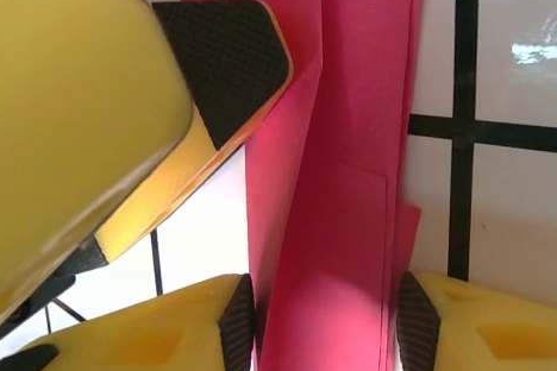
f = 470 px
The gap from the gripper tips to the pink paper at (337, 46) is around 0.049 meters.
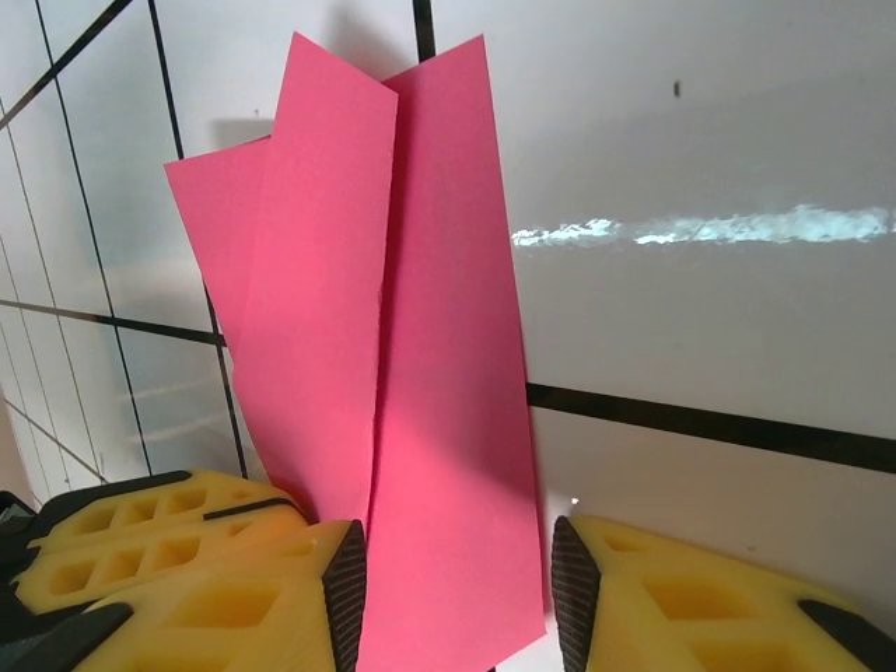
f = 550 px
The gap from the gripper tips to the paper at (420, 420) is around 0.027 meters.
